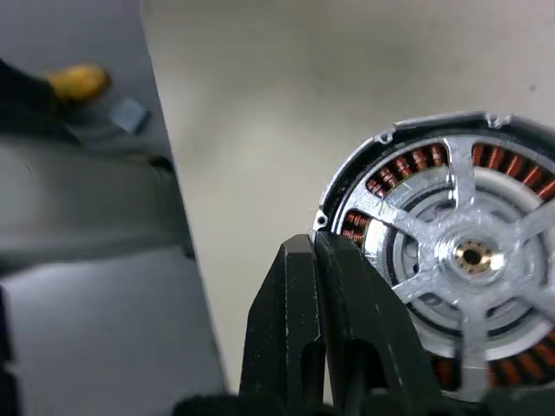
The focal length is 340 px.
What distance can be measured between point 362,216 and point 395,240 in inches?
0.46

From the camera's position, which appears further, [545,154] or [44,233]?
[44,233]

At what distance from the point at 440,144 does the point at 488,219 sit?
2.4 centimetres

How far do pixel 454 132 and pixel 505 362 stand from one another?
0.06 meters

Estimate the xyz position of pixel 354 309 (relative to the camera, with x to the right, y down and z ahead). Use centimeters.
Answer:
(1.5, 1.9, 6.4)

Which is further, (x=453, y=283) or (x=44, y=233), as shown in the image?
(x=44, y=233)

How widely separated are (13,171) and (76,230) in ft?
0.16

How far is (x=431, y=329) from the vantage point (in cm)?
9.0

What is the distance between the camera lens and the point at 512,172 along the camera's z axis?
3.69 inches

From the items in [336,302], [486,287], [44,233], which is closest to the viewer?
[336,302]

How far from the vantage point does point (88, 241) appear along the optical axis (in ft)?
0.75

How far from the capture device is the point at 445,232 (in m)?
0.09

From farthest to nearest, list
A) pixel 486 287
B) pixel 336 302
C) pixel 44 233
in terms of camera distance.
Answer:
pixel 44 233 > pixel 486 287 > pixel 336 302

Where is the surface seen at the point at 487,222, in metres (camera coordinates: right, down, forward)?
(0.058, 0.004, 0.091)

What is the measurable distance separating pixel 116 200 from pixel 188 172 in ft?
0.34

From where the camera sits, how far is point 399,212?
0.10m

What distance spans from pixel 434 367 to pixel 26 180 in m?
0.23

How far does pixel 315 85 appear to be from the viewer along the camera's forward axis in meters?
0.16

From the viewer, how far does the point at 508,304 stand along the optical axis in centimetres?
8.9

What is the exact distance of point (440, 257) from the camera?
0.09 meters

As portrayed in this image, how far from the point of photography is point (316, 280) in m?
0.07

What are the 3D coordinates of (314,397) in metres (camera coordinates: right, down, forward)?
(0.008, 0.034, 0.061)
